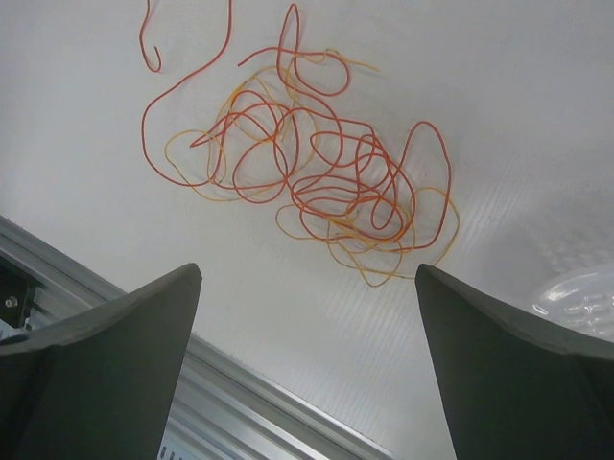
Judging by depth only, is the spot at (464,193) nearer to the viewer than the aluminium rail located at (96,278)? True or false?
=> true
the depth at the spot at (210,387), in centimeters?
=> about 38.2 cm
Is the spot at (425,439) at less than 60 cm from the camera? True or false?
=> true
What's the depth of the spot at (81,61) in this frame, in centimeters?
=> about 38.6 cm
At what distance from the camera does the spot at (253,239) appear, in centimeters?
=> about 34.9 cm
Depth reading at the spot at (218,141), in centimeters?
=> about 34.9 cm
